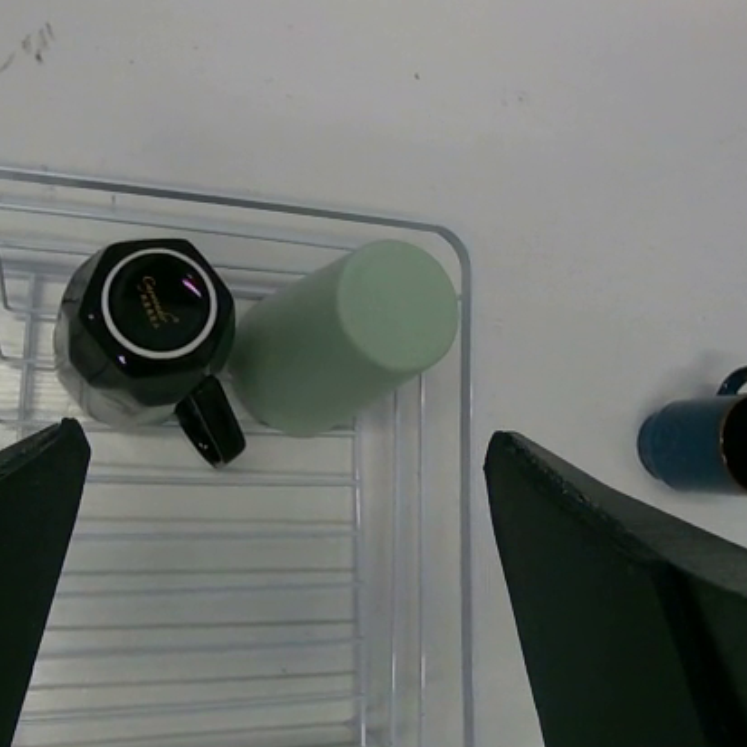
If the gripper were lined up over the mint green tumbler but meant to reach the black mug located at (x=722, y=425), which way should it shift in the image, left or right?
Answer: right
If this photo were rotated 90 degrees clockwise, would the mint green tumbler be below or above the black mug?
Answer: above
